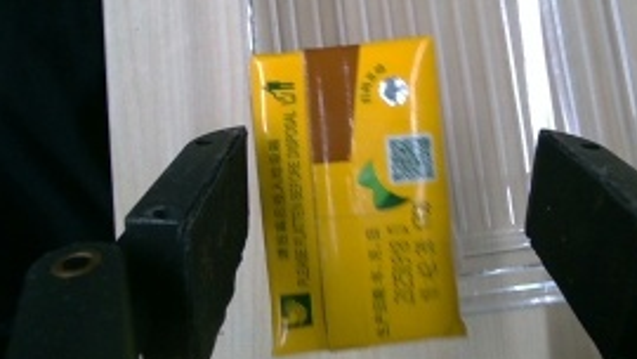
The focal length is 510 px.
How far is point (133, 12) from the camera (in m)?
0.225
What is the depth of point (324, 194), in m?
0.103
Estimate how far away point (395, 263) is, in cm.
10.2
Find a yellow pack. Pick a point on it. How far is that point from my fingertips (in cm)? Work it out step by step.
Where the fingertips would meet: at (379, 155), depth ≈ 11.2 cm
Yellow pack: at (347, 135), depth ≈ 10.4 cm
Ahead = object depth - fingertip depth = 10.4 - 11.2 = -0.8 cm
Right of the fingertips ≈ -0.7 cm
Down from the fingertips ≈ -0.4 cm
Distance = √(ahead² + right² + down²) = √((-0.8)² + (-0.7)² + (-0.4)²) = 1.1 cm
